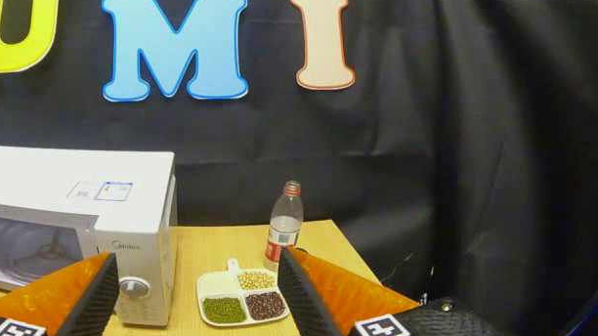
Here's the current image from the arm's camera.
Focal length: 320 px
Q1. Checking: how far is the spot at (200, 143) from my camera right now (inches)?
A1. 26.5

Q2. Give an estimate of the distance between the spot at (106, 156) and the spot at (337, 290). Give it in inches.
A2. 20.4

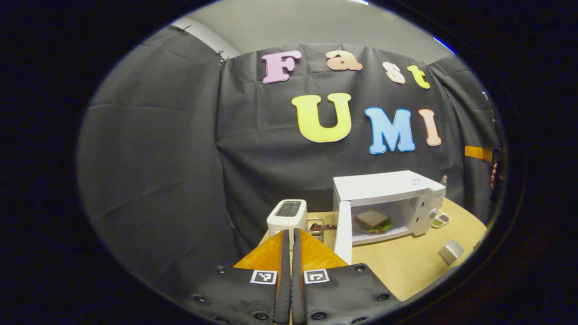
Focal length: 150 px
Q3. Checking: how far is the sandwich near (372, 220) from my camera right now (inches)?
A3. 20.4

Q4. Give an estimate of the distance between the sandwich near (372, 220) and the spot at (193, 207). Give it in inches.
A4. 33.1

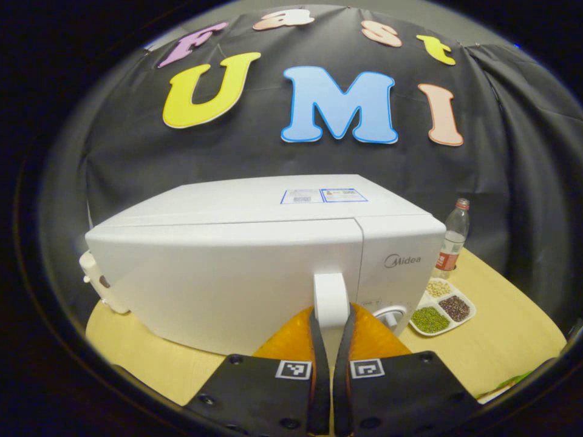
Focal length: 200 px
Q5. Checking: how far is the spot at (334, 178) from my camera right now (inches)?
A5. 12.6

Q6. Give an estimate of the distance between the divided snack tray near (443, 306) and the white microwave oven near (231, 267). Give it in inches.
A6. 15.5

